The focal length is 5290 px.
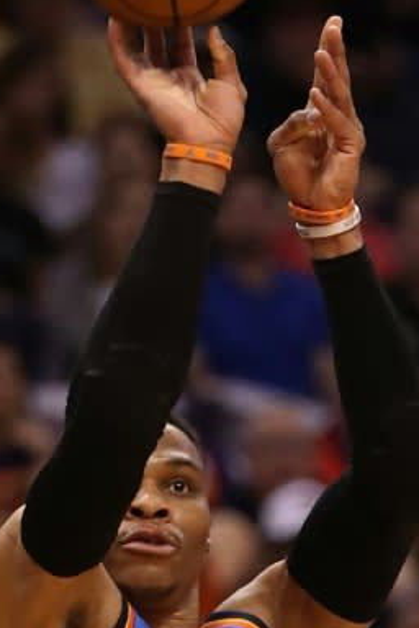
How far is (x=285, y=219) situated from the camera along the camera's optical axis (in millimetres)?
20783

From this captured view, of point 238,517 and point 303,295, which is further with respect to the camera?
point 303,295

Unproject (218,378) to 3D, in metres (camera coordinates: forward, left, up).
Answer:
(19.17, -0.03, -0.23)

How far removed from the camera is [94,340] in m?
7.03

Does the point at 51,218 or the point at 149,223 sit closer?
the point at 149,223

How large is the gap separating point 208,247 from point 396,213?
13.9 metres

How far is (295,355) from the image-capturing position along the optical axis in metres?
19.6

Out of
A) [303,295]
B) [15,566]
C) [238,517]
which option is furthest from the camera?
[303,295]

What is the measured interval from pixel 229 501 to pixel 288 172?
9598 mm

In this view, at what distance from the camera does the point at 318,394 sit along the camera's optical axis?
1951 cm

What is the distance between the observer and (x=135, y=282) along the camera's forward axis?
7047 mm

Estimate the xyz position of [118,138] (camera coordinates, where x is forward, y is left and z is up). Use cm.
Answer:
(2000, 34, 67)

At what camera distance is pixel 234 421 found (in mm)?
18483

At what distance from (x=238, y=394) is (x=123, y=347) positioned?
1181 cm

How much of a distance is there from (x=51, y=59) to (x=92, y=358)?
14.4 meters

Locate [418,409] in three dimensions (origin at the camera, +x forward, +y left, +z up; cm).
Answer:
(787, -31, -14)

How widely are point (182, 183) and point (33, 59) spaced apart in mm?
13791

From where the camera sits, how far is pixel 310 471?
56.9 ft

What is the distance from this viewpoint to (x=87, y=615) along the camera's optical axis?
7.29m

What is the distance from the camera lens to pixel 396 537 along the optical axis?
797 cm

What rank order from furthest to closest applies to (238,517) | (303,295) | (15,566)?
(303,295) → (238,517) → (15,566)

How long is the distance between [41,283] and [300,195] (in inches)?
465

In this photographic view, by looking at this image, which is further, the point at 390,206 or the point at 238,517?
the point at 390,206
